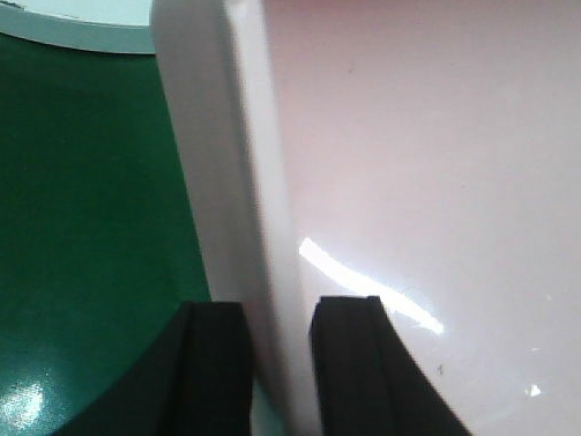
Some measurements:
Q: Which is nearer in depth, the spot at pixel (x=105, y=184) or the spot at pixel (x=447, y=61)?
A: The spot at pixel (x=447, y=61)
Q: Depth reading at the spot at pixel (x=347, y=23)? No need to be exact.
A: About 208mm
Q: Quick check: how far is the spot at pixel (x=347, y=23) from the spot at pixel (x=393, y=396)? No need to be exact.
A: About 159mm
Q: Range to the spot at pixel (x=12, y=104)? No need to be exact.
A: About 388mm
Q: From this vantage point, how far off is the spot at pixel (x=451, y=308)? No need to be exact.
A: About 206mm
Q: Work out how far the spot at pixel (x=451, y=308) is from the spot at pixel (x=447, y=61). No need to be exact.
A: About 91mm
